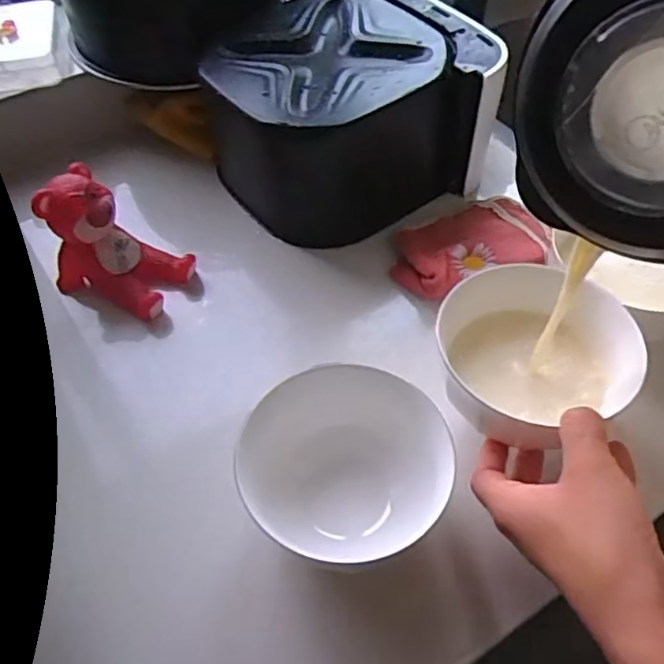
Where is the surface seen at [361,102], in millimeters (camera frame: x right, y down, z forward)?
(23, -176, 473)

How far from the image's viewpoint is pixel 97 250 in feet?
1.608

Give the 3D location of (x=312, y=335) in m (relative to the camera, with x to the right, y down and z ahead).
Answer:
(-0.016, 0.003, 0.499)

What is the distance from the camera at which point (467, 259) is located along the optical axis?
19.94 inches

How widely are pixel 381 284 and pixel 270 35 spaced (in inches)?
9.46

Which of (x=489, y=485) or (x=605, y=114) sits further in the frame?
(x=489, y=485)

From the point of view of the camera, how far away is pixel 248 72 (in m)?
0.509

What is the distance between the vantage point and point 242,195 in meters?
0.575

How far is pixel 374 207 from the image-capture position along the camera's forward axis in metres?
0.587

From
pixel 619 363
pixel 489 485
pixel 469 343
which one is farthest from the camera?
pixel 469 343

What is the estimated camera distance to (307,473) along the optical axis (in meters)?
0.366

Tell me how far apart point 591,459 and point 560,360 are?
120 mm

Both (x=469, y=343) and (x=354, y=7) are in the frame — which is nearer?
(x=469, y=343)

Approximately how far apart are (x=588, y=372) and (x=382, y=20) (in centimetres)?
35.6

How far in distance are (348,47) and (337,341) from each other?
0.838 feet

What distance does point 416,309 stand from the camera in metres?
0.500

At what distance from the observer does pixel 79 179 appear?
47.1 cm

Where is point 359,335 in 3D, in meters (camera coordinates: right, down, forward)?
(0.023, 0.003, 0.498)

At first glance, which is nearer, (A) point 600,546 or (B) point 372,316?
(A) point 600,546

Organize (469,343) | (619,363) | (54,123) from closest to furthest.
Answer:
(619,363)
(469,343)
(54,123)

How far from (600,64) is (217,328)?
343 mm

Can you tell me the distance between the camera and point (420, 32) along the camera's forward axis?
20.84 inches

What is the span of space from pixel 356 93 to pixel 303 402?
25.5 cm
